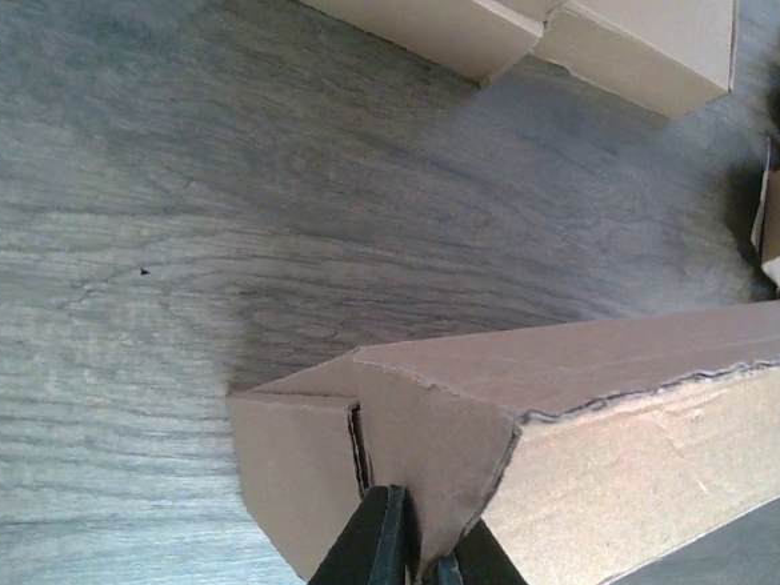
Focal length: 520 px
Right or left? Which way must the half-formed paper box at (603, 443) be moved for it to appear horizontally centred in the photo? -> left
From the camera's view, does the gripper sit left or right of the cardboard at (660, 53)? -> left
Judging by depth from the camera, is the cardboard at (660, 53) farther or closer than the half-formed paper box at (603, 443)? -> farther
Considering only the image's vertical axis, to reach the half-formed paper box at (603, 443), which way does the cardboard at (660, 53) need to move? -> down
